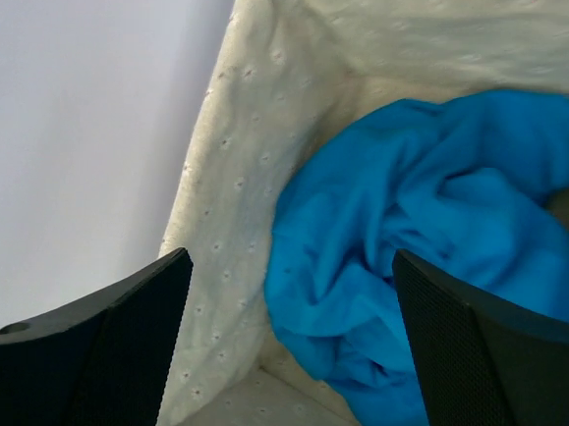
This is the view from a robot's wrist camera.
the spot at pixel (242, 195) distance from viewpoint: 11.2 in
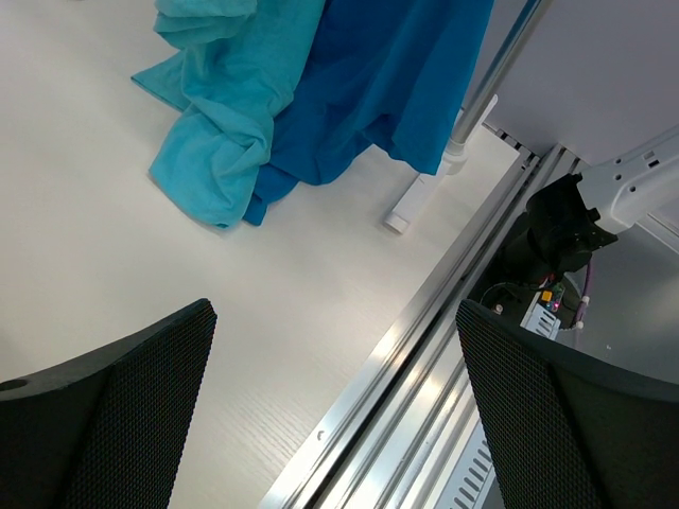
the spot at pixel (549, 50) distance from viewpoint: 25.0 in
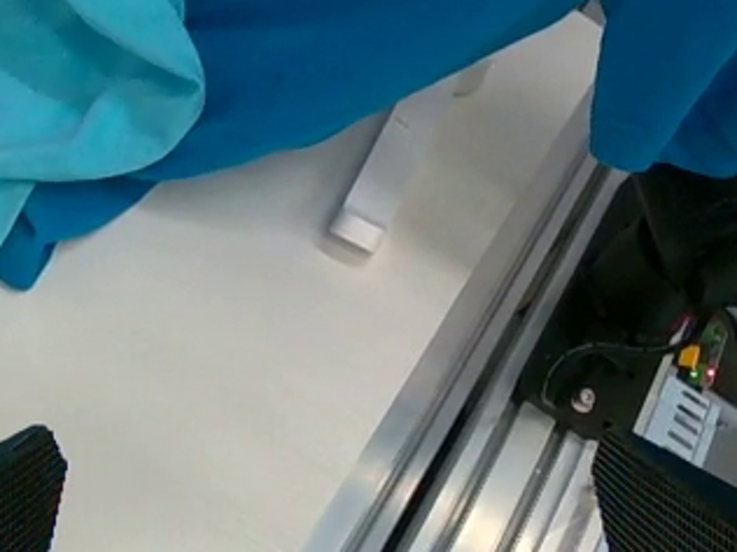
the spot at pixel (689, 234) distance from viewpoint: 17.7 in
